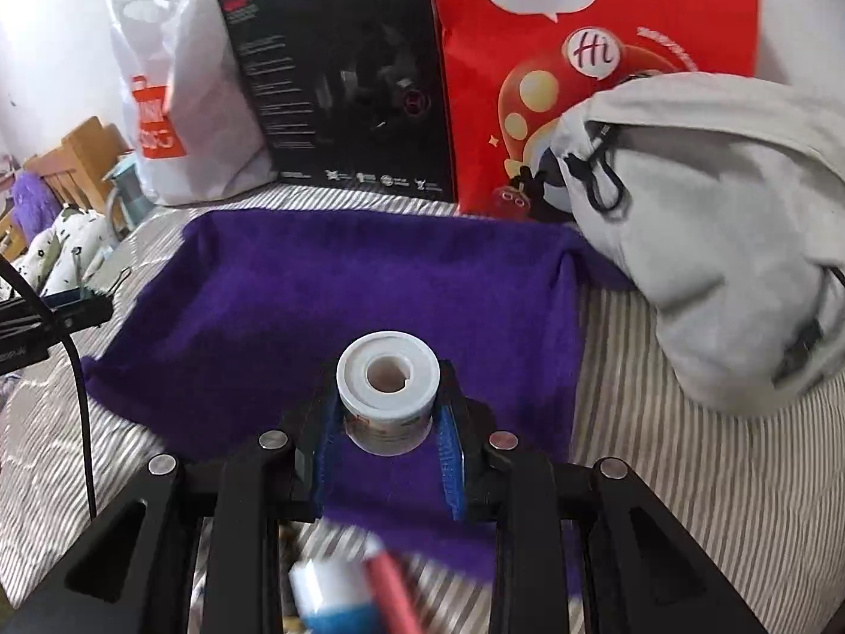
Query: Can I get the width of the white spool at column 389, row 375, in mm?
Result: 27 mm
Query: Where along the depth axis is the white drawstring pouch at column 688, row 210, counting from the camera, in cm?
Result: 13 cm
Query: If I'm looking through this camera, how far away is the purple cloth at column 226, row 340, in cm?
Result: 27 cm
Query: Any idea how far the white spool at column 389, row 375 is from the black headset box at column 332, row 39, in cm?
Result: 27 cm
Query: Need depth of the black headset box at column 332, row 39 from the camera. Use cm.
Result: 25 cm
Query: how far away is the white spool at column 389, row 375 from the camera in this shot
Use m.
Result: 0.11 m
